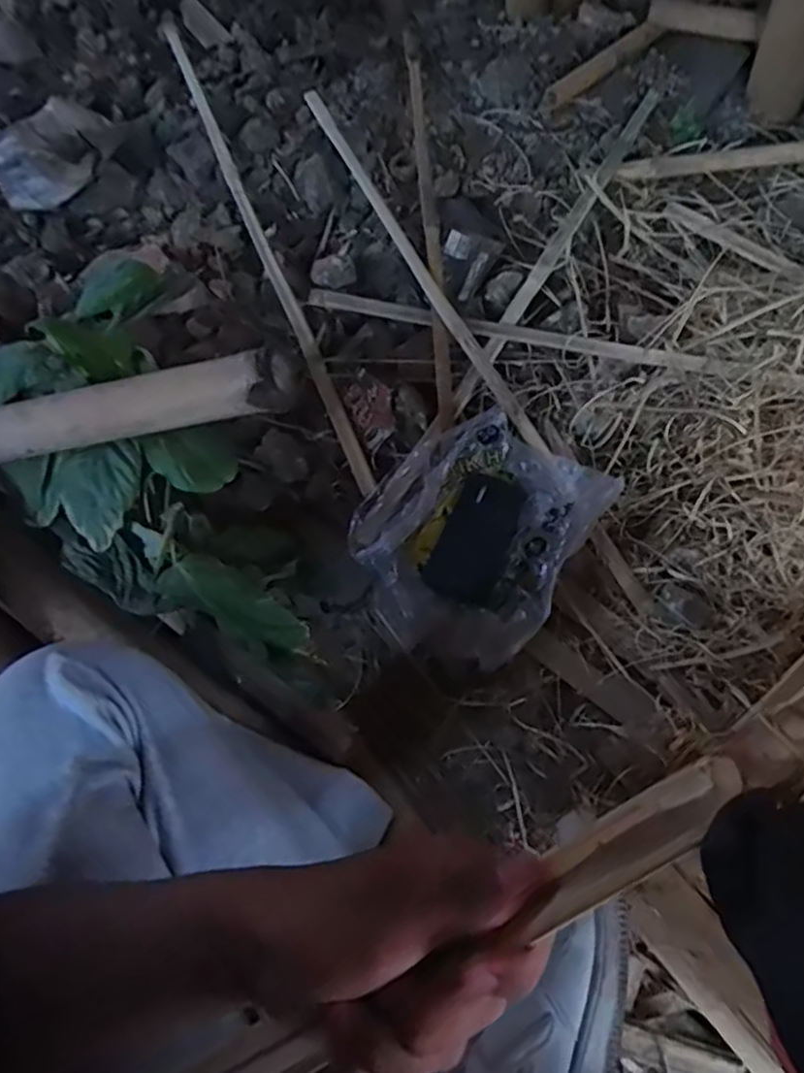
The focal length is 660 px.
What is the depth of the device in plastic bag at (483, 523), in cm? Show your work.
Opposite edges: (524, 442), (402, 648)
Actual size: about 28.4 cm
Size in pixels = sqrt((524 - 402)^2 + (648 - 442)^2) = 239 px
Depth = focal length * actual size / size in pixels = 660 * 28.4 / 239 = 78.4 cm
